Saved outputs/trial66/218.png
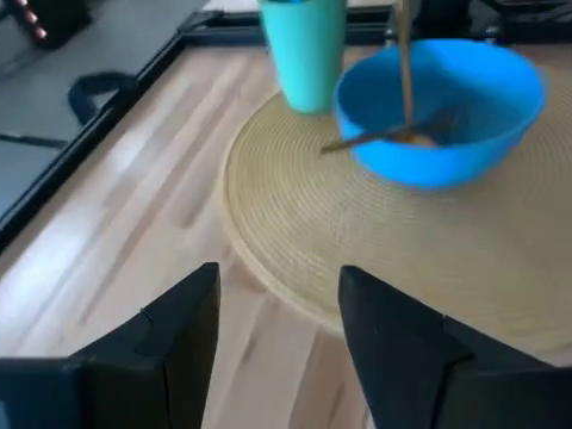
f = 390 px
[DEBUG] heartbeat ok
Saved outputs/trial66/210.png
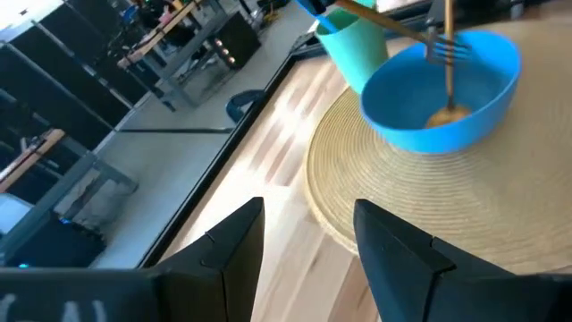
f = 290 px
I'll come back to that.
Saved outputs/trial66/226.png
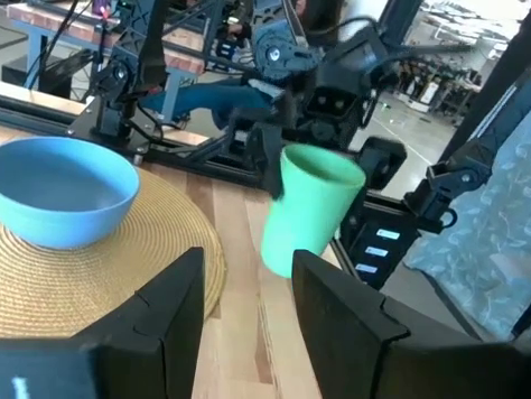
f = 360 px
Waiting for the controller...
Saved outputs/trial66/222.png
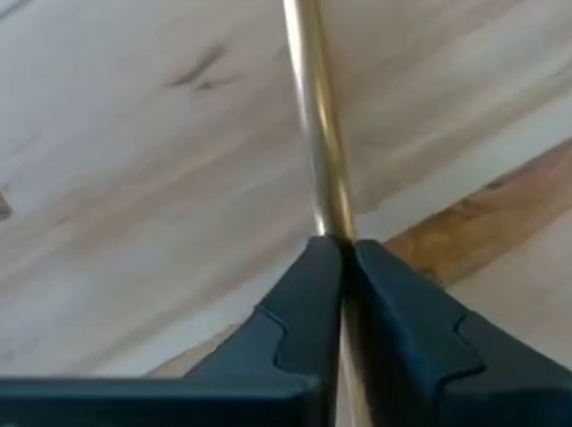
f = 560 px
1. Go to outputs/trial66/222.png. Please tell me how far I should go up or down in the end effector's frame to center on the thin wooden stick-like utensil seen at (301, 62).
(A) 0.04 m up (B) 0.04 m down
(A)
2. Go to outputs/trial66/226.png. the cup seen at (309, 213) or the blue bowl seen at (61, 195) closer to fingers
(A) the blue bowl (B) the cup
(B)
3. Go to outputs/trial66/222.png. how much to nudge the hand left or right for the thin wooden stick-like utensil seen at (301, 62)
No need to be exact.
0.01 m left
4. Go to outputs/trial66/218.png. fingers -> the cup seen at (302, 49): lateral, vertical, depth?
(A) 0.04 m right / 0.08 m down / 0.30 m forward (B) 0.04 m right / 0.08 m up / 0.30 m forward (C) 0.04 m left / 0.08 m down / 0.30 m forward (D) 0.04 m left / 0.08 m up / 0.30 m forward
(B)
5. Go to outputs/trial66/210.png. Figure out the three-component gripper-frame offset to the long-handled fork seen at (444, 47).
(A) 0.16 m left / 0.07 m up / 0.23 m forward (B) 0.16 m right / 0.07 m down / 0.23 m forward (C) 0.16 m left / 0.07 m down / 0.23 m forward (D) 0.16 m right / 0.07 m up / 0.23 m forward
(D)
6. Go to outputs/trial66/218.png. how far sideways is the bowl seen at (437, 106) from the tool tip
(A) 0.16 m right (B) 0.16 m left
(A)
